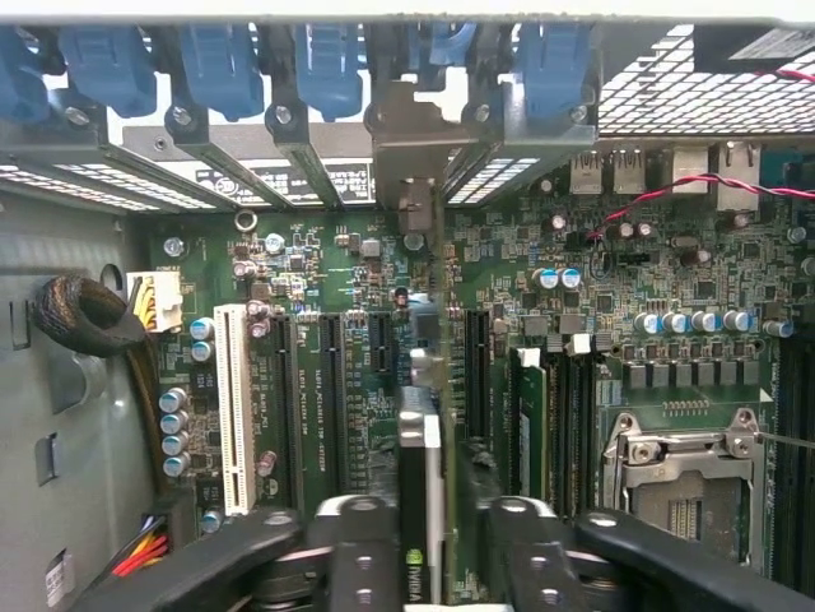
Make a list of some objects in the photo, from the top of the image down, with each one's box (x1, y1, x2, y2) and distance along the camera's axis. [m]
- blue plastic clip: [429, 22, 476, 66]; 0.095 m
- blue plastic clip: [295, 23, 362, 121]; 0.093 m
- blue plastic clip: [516, 23, 592, 119]; 0.091 m
- blue plastic clip: [181, 24, 264, 121]; 0.090 m
- blue plastic clip: [59, 26, 157, 119]; 0.089 m
- green motherboard: [150, 195, 812, 572]; 0.201 m
- black cable bundle: [33, 275, 146, 357]; 0.149 m
- white PCI slot: [214, 305, 256, 515]; 0.201 m
- green RAM module: [520, 365, 549, 499]; 0.199 m

